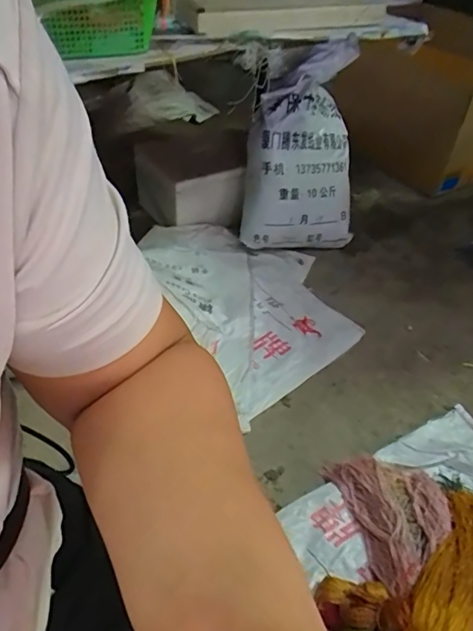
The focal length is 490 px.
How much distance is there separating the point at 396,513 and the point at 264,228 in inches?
36.76

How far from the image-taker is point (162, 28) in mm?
1069

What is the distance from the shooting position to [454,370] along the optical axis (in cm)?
131.3

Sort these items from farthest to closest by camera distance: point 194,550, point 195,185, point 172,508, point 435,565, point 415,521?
point 195,185 → point 415,521 → point 435,565 → point 172,508 → point 194,550

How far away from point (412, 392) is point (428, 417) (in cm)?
7.8

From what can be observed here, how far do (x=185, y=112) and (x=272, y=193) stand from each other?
1.129 metres

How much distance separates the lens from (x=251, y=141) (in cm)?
153.6

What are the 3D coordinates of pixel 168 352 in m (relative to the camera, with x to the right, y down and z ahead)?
(-0.042, 0.023, 0.303)

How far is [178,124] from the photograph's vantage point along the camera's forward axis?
255.6 centimetres

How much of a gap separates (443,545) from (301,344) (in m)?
0.597

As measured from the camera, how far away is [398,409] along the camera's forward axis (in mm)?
1188

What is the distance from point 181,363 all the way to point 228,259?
1.255 metres

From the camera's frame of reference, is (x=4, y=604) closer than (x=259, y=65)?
Yes

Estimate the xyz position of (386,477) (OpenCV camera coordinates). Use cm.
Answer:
(30.3, 32.7, 98.5)

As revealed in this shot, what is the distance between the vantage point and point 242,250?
1.596 metres

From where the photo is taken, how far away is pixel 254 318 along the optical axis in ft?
4.518

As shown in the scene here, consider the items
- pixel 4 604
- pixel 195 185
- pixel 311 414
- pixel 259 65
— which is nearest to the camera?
pixel 4 604

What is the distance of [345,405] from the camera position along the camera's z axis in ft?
3.880

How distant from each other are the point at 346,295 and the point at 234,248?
0.385 meters

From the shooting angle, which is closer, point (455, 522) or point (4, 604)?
point (4, 604)

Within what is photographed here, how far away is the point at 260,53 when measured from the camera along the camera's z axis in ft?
3.370

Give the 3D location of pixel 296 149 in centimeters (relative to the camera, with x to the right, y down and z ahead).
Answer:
(18.1, -50.3, 147.6)

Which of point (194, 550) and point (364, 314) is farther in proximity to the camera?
point (364, 314)
